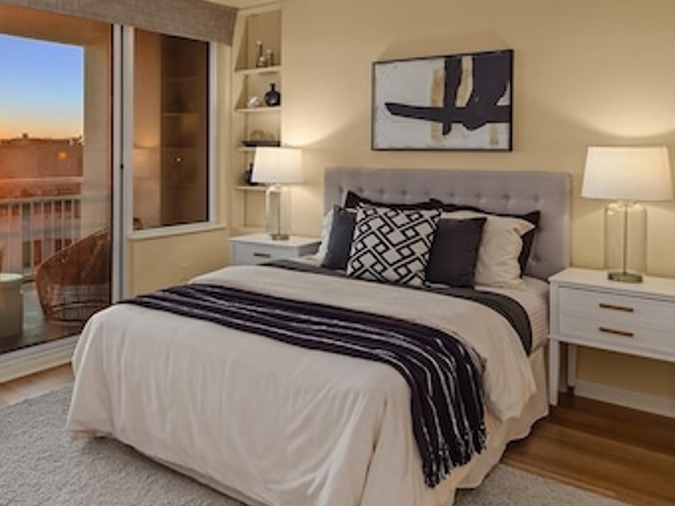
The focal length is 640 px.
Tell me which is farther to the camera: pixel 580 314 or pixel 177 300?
pixel 580 314

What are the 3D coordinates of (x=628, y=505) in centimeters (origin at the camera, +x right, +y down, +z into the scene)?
(108, 95, 273)

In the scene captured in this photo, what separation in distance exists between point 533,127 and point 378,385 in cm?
239

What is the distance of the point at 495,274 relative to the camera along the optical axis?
352cm

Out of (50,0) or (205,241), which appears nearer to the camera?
(50,0)

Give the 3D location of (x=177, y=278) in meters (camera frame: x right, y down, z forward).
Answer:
(-1.22, 0.20, 4.75)

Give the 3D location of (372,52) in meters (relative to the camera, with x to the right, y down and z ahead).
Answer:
(0.22, -1.37, 4.39)

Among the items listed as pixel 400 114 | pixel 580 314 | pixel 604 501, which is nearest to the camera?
pixel 604 501

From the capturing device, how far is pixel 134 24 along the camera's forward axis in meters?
4.08

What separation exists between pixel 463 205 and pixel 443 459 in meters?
2.12

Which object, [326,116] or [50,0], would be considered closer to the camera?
[50,0]

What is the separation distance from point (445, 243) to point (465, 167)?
0.88 meters

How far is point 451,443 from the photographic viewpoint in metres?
2.31

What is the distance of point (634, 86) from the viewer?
3651 mm

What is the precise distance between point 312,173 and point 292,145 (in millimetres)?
272

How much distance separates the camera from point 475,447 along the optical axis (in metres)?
2.50

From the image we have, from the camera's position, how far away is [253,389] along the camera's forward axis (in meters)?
2.30

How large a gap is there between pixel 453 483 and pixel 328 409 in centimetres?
58

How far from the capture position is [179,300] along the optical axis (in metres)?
2.88

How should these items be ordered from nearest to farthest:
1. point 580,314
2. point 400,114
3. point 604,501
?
point 604,501, point 580,314, point 400,114

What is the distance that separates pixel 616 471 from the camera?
9.94ft

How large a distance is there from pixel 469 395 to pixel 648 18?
2.33 metres

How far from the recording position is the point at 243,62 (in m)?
5.09
